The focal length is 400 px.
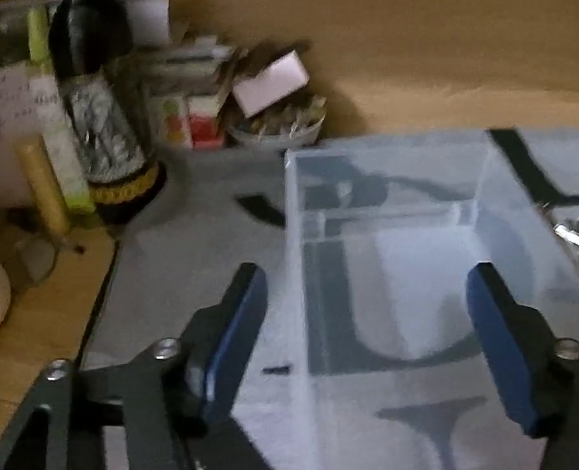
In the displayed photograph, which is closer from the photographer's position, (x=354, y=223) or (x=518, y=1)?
(x=354, y=223)

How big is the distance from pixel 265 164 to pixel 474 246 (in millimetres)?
206

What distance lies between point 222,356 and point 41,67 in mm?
312

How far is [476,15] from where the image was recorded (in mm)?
384

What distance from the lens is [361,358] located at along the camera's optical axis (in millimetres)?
245

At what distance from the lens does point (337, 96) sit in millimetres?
460

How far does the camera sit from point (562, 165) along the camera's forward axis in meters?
0.37

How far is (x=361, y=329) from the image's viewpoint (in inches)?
10.29

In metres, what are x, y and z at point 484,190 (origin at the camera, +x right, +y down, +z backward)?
(0.158, -0.034, -0.296)

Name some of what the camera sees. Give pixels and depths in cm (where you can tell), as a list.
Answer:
- clear plastic box [387, 143]
- dark wine bottle [87, 61]: 24.2 cm
- small bowl [276, 133]: 38.3 cm

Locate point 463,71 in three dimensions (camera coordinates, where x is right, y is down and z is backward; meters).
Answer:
(0.215, -0.203, -0.434)

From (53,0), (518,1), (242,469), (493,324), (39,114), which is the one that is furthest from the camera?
(518,1)

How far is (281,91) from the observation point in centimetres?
37.8

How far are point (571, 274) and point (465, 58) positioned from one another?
0.35 metres

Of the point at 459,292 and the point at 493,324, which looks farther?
the point at 459,292

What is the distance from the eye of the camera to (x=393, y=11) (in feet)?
1.28

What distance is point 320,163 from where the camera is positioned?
29.3cm

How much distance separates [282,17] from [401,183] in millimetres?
242
